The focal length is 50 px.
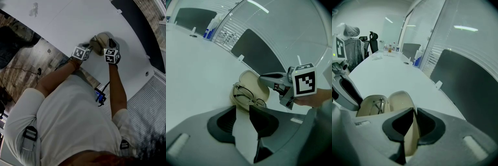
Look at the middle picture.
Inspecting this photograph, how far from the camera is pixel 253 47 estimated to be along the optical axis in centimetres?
33.9

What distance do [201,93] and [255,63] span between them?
43.0cm

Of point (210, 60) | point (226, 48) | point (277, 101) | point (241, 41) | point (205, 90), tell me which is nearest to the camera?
point (205, 90)

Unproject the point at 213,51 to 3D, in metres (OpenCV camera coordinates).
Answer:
(-0.198, -0.182, 0.206)

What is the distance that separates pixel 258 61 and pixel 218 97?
416 mm

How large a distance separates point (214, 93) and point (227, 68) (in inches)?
5.72

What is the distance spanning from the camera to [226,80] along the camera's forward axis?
0.515ft

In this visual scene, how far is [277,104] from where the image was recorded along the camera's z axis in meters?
0.391

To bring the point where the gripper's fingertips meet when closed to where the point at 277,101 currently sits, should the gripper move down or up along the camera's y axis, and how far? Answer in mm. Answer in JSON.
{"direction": "down", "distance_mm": 135}

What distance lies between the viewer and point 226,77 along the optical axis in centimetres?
16.6

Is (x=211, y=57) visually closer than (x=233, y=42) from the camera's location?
Yes

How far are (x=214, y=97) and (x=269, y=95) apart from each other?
37.6 centimetres

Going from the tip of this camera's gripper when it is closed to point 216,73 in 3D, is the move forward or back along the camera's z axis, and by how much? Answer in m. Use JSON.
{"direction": "forward", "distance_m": 0.032}

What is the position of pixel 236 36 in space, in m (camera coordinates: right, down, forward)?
(-0.087, -0.368, 0.291)

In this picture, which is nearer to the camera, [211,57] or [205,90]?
[205,90]

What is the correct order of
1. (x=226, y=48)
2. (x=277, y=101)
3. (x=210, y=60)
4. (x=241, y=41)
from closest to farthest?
(x=210, y=60) → (x=241, y=41) → (x=226, y=48) → (x=277, y=101)

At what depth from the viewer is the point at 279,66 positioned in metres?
0.443

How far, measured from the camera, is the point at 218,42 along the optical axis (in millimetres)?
302

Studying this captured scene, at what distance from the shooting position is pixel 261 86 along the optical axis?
21.5 cm

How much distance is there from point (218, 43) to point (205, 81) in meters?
0.431

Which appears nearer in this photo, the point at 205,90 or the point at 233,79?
the point at 205,90

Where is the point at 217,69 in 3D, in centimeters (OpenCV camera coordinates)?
(-11.5, -4.9, 15.6)

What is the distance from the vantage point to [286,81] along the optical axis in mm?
137

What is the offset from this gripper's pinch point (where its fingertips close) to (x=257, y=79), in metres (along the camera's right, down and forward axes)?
(0.042, -0.064, 0.097)

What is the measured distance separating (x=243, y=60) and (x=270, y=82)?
326mm

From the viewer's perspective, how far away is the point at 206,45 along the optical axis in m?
0.189

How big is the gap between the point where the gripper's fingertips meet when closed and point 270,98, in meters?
0.308
